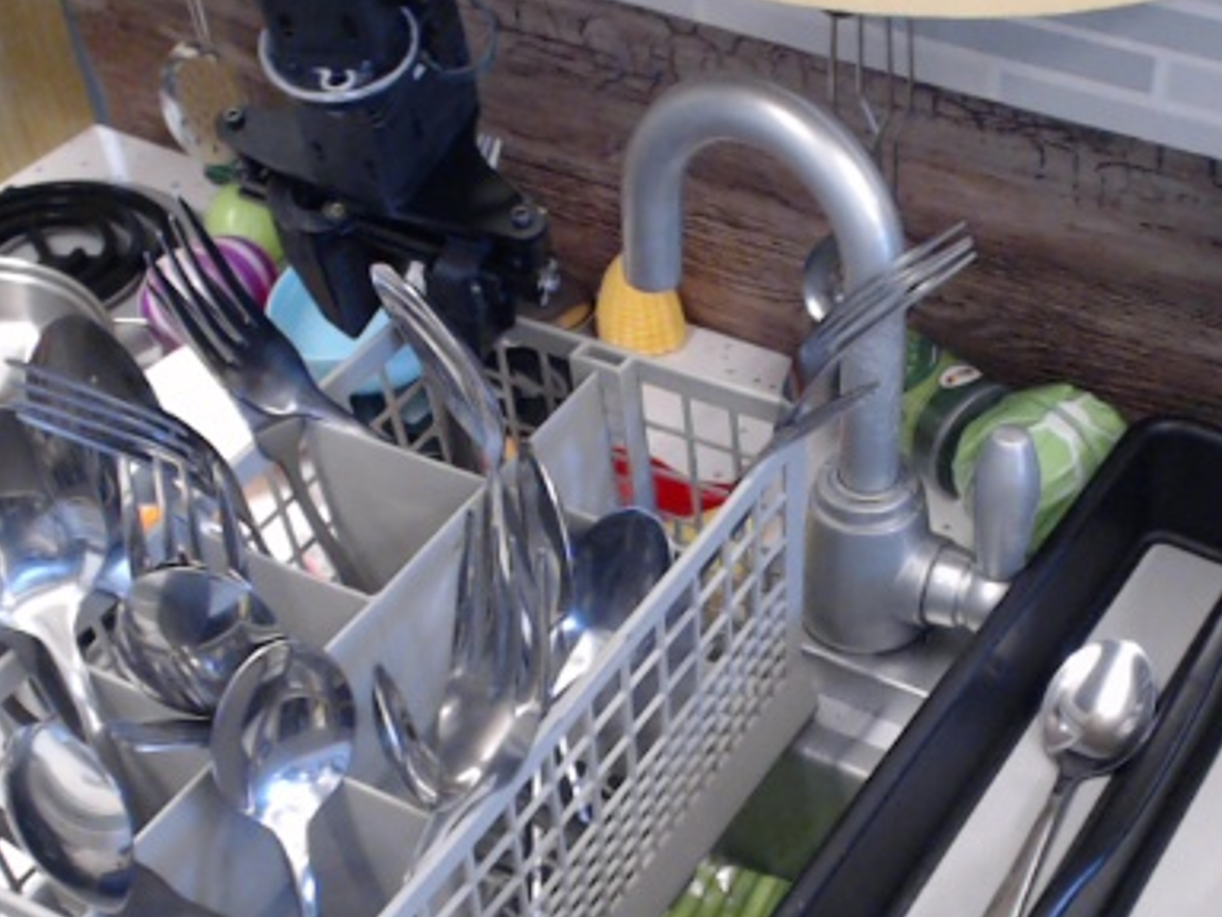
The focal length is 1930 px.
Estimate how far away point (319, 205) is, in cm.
55.7
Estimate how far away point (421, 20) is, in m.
0.508
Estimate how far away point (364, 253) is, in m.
0.588
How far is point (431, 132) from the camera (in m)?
0.531
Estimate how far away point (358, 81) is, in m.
0.493
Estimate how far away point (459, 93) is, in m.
0.539
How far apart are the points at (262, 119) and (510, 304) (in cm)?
8.6
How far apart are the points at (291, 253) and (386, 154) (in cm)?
6.5
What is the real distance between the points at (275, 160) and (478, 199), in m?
0.060
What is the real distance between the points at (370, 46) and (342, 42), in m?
0.007
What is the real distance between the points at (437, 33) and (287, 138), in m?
0.060
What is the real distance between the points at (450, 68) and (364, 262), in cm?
8.2
